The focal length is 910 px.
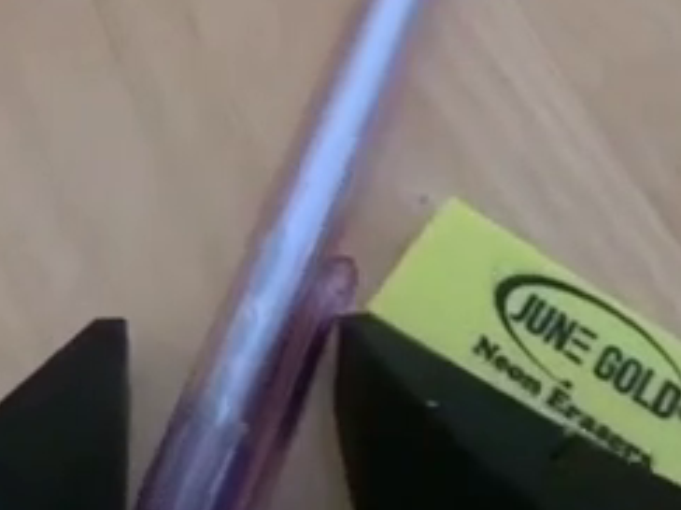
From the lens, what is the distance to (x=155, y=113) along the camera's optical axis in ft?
0.407

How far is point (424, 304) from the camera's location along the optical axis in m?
0.114

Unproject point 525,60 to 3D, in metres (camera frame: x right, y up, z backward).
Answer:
(0.026, 0.028, -0.138)

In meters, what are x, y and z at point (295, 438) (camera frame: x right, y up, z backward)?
(-0.006, -0.022, -0.112)

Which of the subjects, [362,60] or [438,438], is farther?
[362,60]

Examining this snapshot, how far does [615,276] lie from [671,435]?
0.073 feet

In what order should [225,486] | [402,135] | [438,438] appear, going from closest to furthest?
[438,438] < [225,486] < [402,135]

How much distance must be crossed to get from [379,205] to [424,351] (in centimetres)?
3.0

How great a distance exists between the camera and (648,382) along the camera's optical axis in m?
0.116

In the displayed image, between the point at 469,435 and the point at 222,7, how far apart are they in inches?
3.11

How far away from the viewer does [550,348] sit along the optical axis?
115mm

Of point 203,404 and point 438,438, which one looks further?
point 203,404

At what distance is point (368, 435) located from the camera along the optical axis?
0.097 metres

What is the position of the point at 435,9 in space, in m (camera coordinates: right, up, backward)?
(0.014, 0.036, -0.138)

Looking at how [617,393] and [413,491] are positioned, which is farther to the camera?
[617,393]

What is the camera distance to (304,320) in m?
0.116

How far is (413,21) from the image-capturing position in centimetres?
13.6

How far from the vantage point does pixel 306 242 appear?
0.119m

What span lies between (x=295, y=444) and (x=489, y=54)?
63 millimetres

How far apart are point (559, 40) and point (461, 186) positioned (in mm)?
29

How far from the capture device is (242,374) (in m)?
0.112

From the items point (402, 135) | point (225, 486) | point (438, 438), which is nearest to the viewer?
point (438, 438)

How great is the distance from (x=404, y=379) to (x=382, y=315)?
23mm
